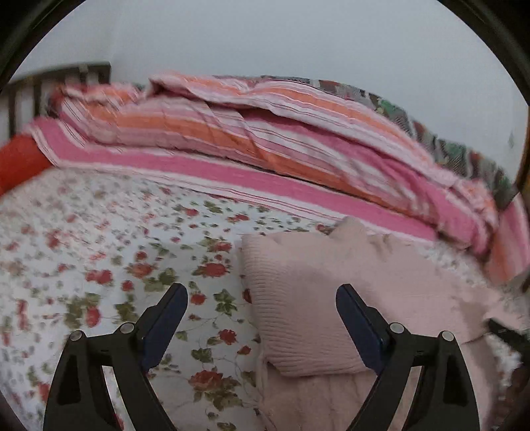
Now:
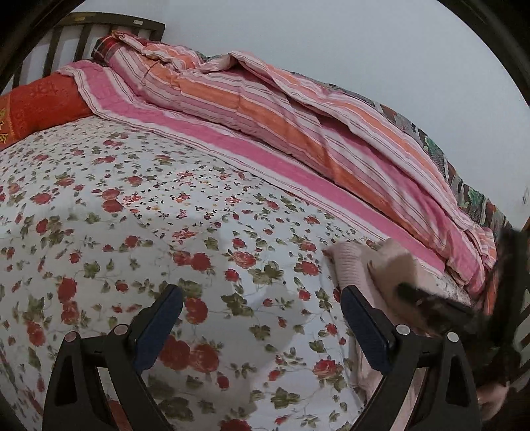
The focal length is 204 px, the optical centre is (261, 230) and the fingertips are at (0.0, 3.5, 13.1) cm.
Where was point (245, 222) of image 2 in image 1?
[153, 235]
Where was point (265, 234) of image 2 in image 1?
[170, 243]
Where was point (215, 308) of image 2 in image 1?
[107, 315]
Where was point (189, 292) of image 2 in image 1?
[91, 302]
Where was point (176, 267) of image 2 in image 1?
[86, 283]
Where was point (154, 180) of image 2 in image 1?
[84, 215]
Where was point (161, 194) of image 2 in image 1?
[87, 225]
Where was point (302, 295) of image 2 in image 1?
[194, 299]
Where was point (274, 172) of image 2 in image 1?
[203, 179]
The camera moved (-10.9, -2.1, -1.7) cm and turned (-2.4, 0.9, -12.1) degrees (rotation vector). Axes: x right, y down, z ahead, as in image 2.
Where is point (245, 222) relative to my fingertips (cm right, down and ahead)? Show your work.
Match in image 1: (153, 235)
Lens distortion: too large to triangulate
Depth: about 23.1 cm
Right of the camera = (x - centre x) * depth / focal length = (245 - 261) * 23.1 / 204 = -1.8 cm
Down from the camera = (y - centre y) * depth / focal length = (222 - 230) * 23.1 / 204 = -0.9 cm
Offset = (right, down, depth) - fingertips = (-1.8, -0.9, 23.1) - (0.0, 3.5, 13.1) = (-1.8, -4.4, 10.0) cm
Between the fingers? no
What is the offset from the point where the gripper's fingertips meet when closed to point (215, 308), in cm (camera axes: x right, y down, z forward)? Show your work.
Match in image 1: (107, 315)
Lens distortion: too large to triangulate
Depth: about 14.0 cm
Right of the camera: about -3.4 cm
Down from the camera: about 5.8 cm
Offset = (right, down, depth) - fingertips = (-3.4, 5.8, 14.0) - (0.0, 3.5, 13.1) = (-3.4, 2.3, 0.9) cm
Between the fingers? no
